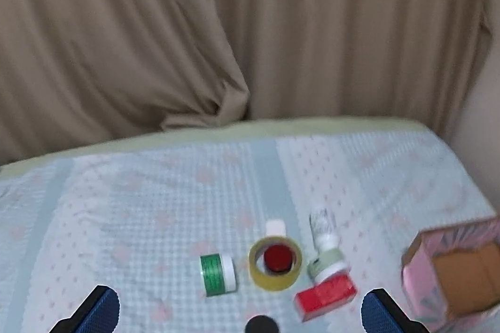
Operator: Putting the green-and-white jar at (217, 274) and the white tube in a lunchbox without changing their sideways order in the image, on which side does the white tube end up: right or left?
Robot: right
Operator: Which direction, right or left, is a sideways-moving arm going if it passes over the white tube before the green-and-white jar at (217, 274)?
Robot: left
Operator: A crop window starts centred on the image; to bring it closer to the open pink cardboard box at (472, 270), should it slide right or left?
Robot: right
